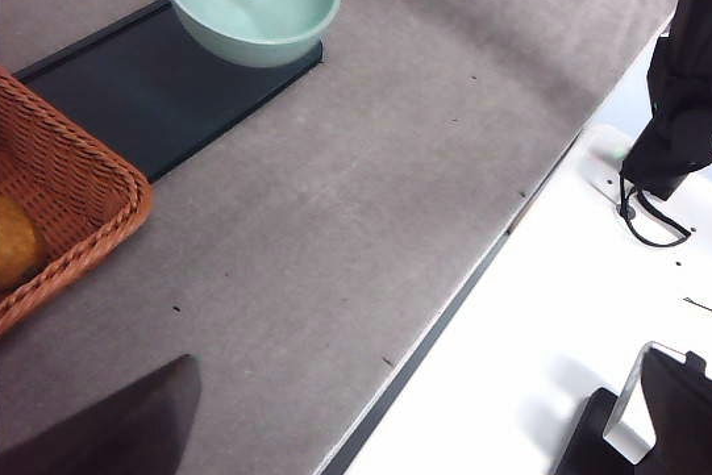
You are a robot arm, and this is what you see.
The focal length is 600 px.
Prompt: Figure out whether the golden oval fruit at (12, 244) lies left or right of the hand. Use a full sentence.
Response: Aligning the TCP with the golden oval fruit at (12, 244) requires a shift to the left.

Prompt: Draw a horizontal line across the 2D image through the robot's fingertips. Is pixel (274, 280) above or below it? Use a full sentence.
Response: Pixel (274, 280) appears above the robot's fingertips in the 2D image.

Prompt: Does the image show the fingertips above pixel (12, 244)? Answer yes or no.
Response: No.

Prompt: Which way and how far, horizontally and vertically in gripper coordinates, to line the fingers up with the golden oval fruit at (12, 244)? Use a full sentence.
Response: The alignment correction needed for the golden oval fruit at (12, 244) in the gripper frame is 26.3cm left and 7.5cm down.

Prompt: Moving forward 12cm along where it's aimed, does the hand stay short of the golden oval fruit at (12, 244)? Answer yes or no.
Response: Yes

